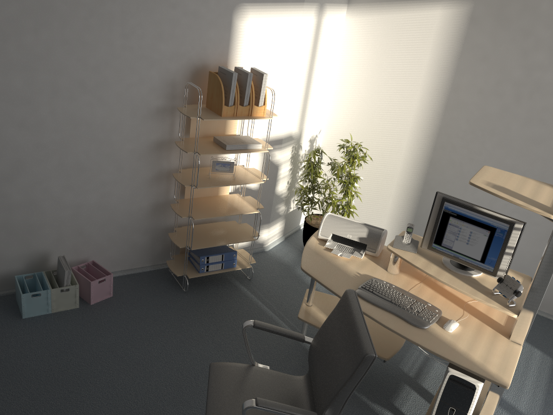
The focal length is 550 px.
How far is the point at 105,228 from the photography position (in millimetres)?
4127

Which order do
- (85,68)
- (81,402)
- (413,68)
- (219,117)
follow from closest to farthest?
1. (81,402)
2. (85,68)
3. (219,117)
4. (413,68)

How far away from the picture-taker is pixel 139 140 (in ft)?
13.0

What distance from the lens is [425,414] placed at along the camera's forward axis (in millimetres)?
3437

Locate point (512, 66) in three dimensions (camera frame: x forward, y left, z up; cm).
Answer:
(434, -183, 109)

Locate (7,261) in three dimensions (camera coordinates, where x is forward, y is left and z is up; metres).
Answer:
(3.83, 1.87, -0.38)

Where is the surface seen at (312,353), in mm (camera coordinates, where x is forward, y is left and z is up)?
(2685, -176, -710)

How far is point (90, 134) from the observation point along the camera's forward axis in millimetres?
3771

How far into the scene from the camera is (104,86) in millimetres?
3685

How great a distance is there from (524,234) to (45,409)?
12.5 feet

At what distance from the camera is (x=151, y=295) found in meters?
4.16

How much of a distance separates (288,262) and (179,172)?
1382 mm

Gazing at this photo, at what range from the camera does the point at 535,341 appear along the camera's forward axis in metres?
4.36

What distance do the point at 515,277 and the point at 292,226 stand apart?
247cm

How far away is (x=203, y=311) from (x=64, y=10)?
2.21 m

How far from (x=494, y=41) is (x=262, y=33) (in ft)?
5.96

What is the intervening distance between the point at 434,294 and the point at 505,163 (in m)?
1.77

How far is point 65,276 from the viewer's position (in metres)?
3.75

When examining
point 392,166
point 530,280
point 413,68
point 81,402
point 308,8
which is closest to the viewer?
point 81,402

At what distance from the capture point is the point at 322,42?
4.69 m

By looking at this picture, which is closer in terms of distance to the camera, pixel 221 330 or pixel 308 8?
pixel 221 330

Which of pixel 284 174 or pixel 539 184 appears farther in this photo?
pixel 284 174

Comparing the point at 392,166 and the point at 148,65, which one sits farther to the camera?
the point at 392,166
